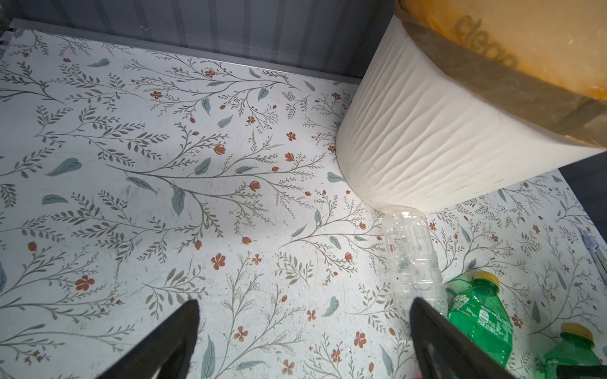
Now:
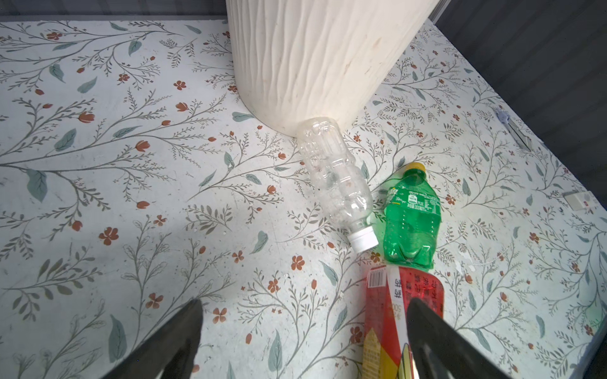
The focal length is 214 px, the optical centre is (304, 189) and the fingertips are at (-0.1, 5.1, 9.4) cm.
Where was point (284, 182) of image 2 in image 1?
[360, 252]
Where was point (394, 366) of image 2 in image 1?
out of view
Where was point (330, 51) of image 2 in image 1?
[453, 174]
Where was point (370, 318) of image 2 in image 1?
out of view
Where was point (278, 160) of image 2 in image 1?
[358, 229]
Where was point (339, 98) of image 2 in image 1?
[438, 201]
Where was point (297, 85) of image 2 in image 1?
[405, 182]
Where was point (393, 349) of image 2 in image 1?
out of view
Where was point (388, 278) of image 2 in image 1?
out of view
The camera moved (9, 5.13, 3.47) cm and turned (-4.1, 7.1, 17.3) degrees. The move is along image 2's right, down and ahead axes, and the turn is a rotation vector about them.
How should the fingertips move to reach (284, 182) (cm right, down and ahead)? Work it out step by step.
Same point in image 1: (360, 252)
Lens distortion: small
Without the rotation = (360, 252) rotated by (4.1, -7.1, -17.3) degrees = (345, 220)
Disparity in x = 345 − 284 = 61 px
Pixels from centre = 345 − 304 = 41 px
Depth = (focal length × move right − pixels from centre × move ahead) / disparity = (214 × 9 − 41 × 3.47) / 61 = (1926 − 142.27) / 61 = 1783.73 / 61 = 29.2 cm
Right of the camera = (x − centre x) × depth / focal length = (284 − 304) × 29.2 / 214 = -2.7 cm
Down from the camera = (y − centre y) × depth / focal length = (182 − 189) × 29.2 / 214 = -1.0 cm
Offset = (right, down, depth) − fingertips = (-2.7, -1.0, 29.2) − (-0.1, 5.1, 9.4) = (-2.6, -6.1, 19.8) cm
Between the fingers? no
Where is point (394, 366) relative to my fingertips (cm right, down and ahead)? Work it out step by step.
Same point in image 1: out of view, so can't triangulate
Depth by eye ≈ 17.9 cm
Right of the camera ≈ 7.6 cm
Down from the camera ≈ 14.0 cm
Offset = (right, down, depth) − fingertips = (7.6, 14.0, 17.9) − (-0.1, 5.1, 9.4) = (7.7, 8.9, 8.5) cm
Between the fingers? no
